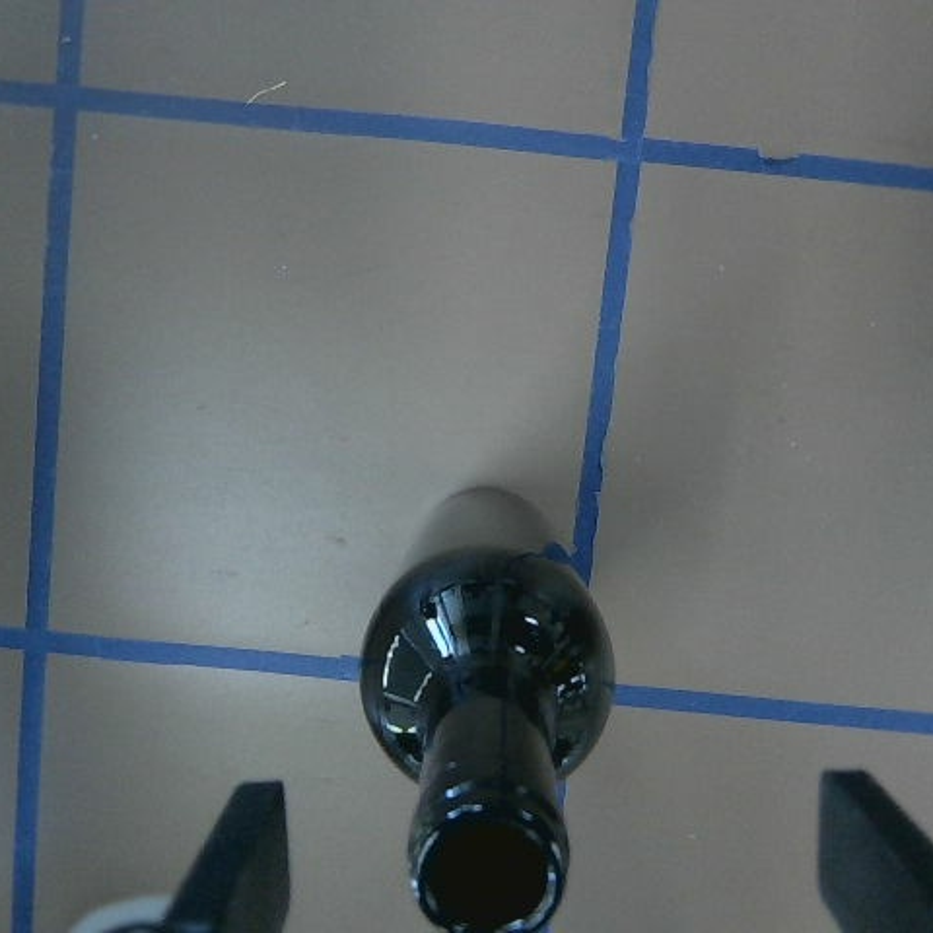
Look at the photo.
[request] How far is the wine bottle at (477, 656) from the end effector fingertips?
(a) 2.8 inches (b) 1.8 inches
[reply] a
